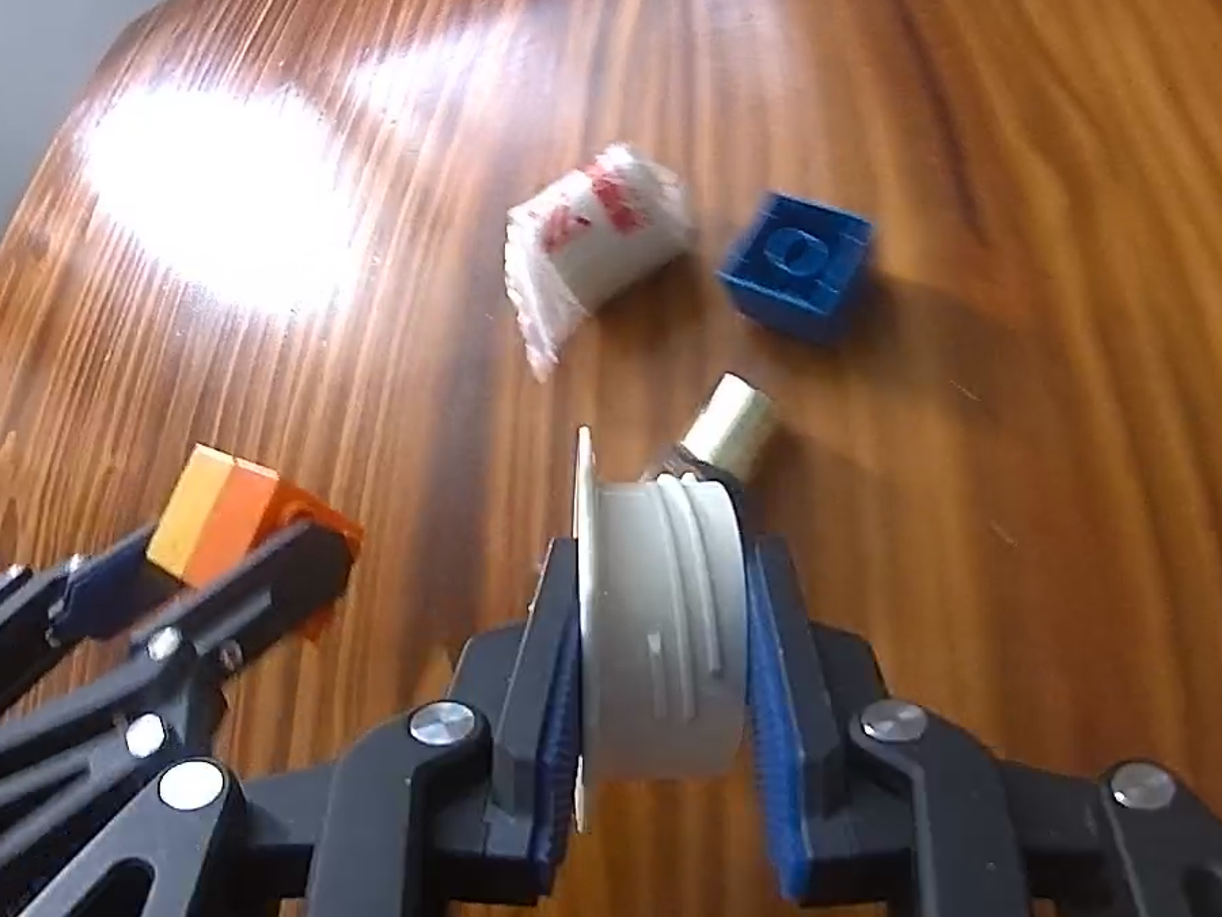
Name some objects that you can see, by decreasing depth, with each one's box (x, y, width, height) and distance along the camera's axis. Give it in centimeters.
- white wrapped candy: [504, 144, 190, 234]; 23.7 cm
- blue toy brick: [720, 193, 153, 151]; 22.0 cm
- small metallic cylinder: [645, 374, 132, 111]; 20.7 cm

